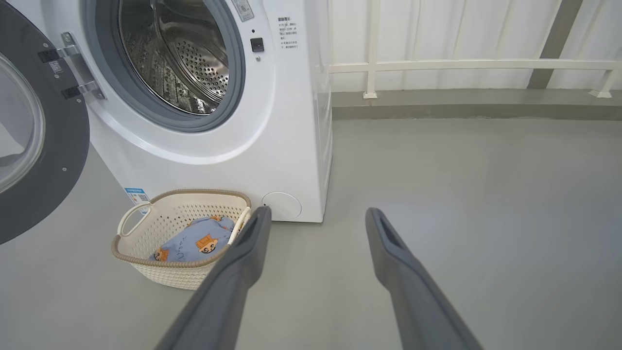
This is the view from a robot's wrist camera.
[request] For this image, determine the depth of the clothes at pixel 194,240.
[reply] 0.556 meters
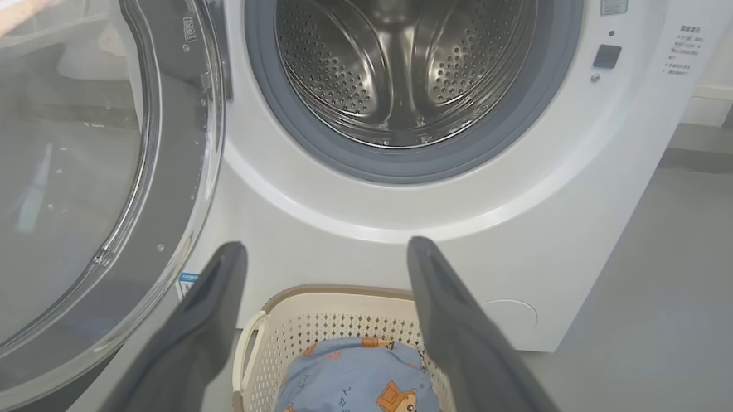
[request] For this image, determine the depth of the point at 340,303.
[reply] 0.561 meters
